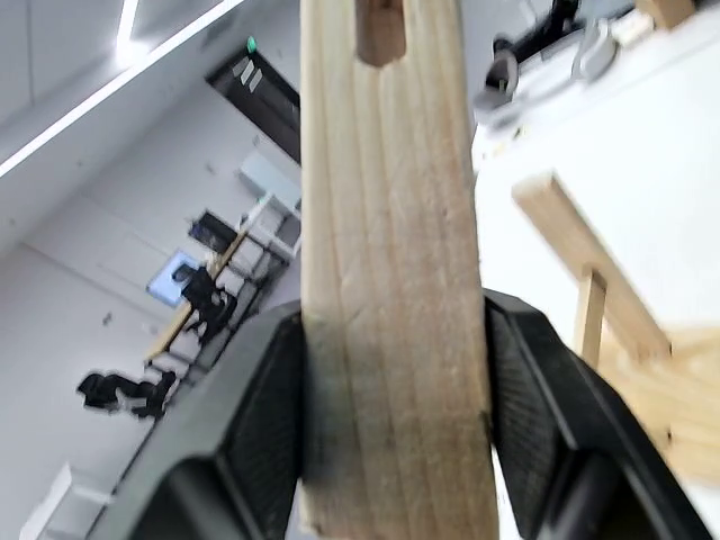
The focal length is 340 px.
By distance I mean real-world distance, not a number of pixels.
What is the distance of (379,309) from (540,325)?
3.2 cm

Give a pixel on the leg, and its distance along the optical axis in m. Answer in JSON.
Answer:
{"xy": [389, 281], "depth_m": 0.075}

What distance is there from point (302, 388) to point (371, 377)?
0.050 ft

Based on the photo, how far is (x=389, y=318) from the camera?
7.4 cm

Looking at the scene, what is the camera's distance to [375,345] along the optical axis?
0.07m

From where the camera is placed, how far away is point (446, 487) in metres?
0.07

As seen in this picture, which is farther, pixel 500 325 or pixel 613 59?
pixel 613 59

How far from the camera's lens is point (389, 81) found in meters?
0.08

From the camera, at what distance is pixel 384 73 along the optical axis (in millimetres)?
82

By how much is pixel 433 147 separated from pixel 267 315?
0.175 feet

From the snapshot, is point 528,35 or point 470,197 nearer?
point 470,197

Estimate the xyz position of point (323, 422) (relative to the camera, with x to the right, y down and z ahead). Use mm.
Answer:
(-12, 29, 72)

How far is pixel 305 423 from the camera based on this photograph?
73mm

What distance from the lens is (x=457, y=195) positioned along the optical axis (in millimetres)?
77

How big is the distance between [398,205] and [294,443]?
0.06 m

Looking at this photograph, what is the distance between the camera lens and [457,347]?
0.07 metres

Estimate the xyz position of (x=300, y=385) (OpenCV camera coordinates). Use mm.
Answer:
(-17, 21, 73)
